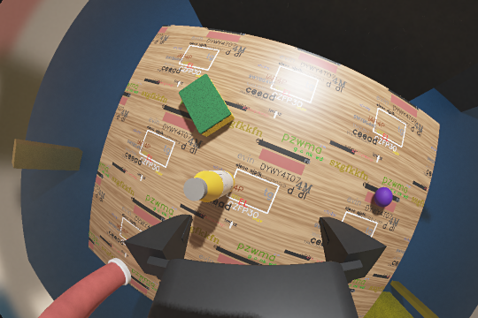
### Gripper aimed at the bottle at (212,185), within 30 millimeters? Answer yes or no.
No

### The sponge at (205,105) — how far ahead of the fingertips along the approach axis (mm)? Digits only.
255

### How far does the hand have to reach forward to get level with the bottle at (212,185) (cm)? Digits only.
11

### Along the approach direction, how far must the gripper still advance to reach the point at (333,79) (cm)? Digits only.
31

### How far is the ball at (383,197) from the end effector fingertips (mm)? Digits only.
308

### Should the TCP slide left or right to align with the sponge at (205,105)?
left

